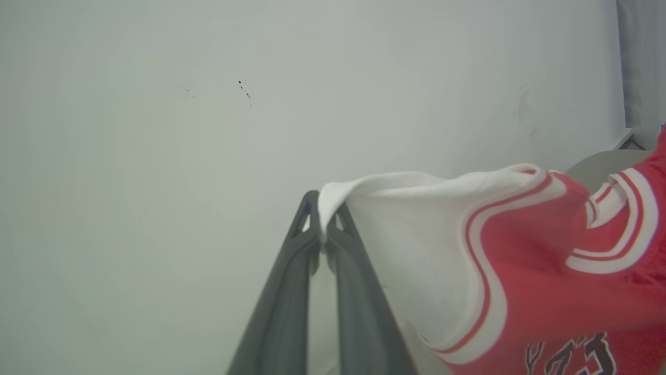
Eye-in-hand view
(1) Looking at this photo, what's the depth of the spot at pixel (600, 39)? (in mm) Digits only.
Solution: 649
